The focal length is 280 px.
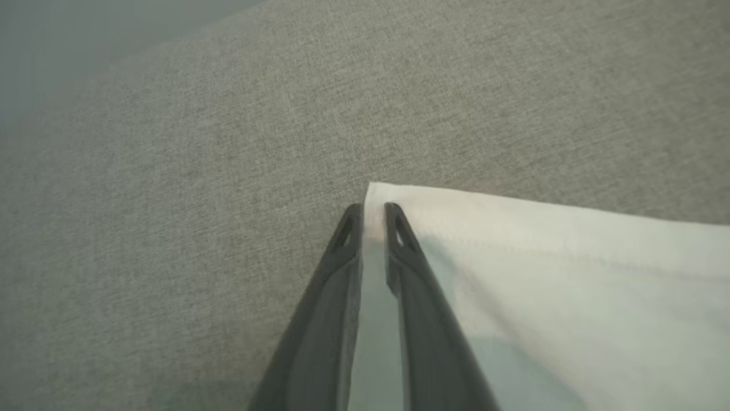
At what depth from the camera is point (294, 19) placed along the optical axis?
0.140 metres

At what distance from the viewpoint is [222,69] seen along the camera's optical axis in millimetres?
136

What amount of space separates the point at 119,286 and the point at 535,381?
0.500ft

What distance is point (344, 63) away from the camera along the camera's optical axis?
12.4 centimetres

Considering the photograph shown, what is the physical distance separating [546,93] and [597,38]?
37mm

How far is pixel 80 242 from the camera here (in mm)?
116

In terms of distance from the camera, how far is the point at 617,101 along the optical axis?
0.099 meters

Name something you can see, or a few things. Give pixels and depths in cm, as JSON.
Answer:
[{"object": "white sleeve", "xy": [541, 273], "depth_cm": 8.8}]

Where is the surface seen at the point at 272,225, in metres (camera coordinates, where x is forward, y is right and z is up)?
(0.104, -0.034, -0.011)

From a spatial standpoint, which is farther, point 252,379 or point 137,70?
point 137,70

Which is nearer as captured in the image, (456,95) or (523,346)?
(523,346)

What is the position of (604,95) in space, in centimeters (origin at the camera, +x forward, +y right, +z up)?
(10.1, 9.0, 3.8)

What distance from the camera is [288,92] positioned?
123 mm

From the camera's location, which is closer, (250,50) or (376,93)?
(376,93)

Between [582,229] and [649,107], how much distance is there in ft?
0.183

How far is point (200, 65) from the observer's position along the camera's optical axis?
140mm

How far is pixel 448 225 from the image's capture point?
0.096m

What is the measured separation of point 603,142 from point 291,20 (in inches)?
5.83
